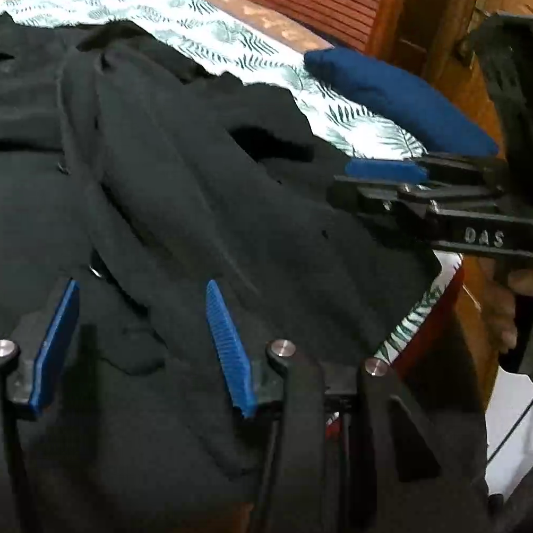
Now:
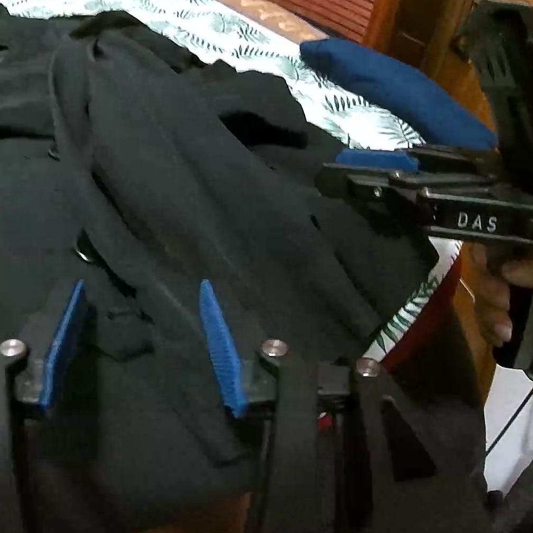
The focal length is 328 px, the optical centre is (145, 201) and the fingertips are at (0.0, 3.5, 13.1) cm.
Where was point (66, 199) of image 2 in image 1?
[76, 216]
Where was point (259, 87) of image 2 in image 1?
[266, 100]
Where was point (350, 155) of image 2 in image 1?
[359, 167]
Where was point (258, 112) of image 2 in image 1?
[265, 126]
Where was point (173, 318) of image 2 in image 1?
[181, 326]
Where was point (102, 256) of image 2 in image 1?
[114, 275]
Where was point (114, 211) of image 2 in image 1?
[126, 229]
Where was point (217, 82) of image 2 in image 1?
[224, 94]
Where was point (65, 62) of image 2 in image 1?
[73, 74]
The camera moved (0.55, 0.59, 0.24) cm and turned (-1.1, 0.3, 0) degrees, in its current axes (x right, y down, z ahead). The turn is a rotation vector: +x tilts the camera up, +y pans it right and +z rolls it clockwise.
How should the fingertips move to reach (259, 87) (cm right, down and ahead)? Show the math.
Match in image 1: (266, 100)
Lens distortion: too large to triangulate
Depth by eye ≈ 27.0 cm
Right of the camera ≈ 10.3 cm
Down from the camera ≈ -10.2 cm
From the fingertips = (right, down, depth) - fingertips = (10.3, -10.2, 27.0) - (0.0, 3.5, 13.1) = (10.3, -13.7, 13.9) cm
Between the fingers? no
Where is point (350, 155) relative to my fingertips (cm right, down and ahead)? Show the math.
Match in image 1: (359, 167)
Lens distortion: too large to triangulate
Depth by eye ≈ 18.7 cm
Right of the camera ≈ 13.8 cm
Down from the camera ≈ -3.1 cm
From the fingertips = (right, down, depth) - fingertips = (13.8, -3.1, 18.7) - (0.0, 3.5, 13.1) = (13.8, -6.6, 5.6) cm
Between the fingers? no
